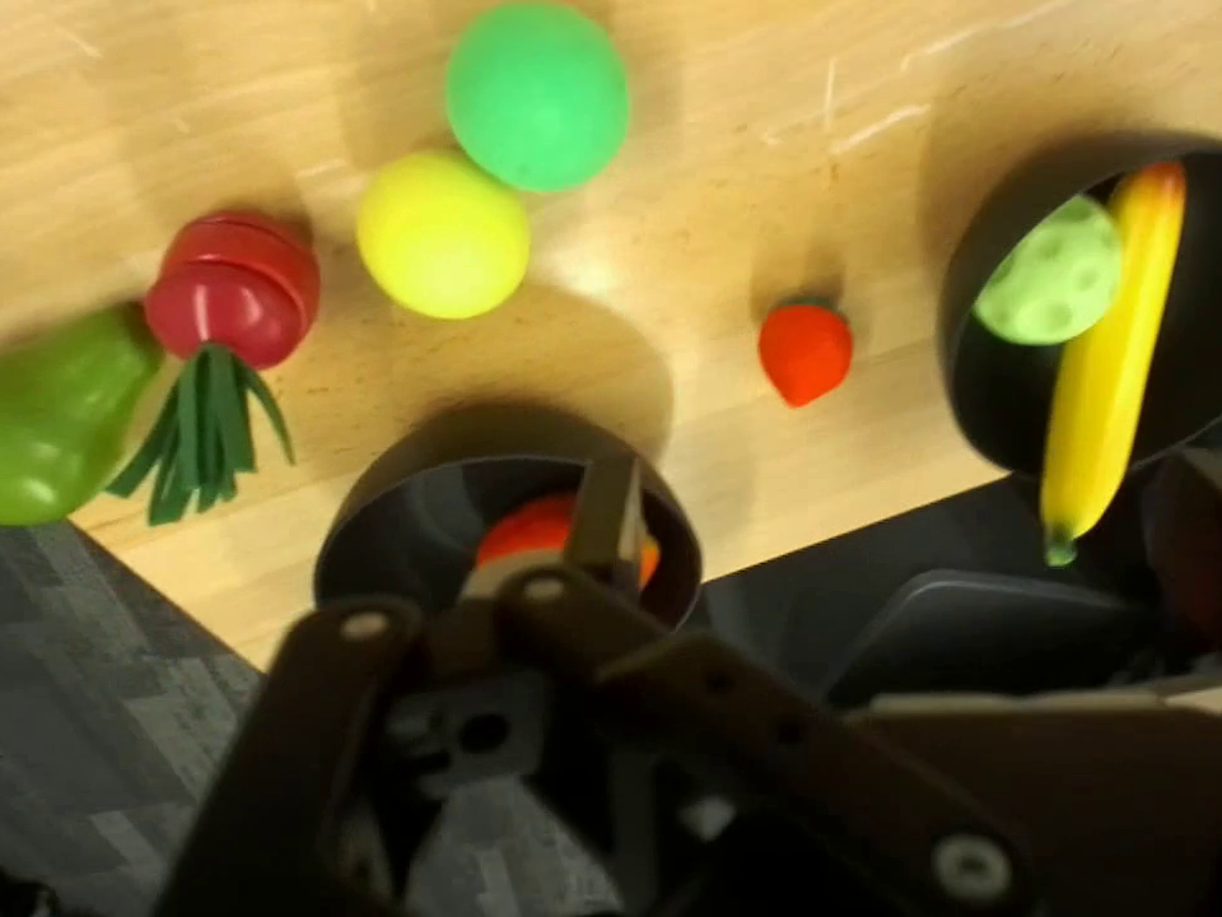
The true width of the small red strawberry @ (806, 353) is 4.2cm.
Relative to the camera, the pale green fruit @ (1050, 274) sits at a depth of 35.3cm.
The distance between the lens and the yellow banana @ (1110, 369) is 40.1cm.
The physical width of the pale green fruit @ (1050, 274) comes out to 6.0cm.
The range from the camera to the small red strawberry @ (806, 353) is 40.1cm.
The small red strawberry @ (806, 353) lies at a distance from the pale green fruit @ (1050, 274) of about 10.5cm.
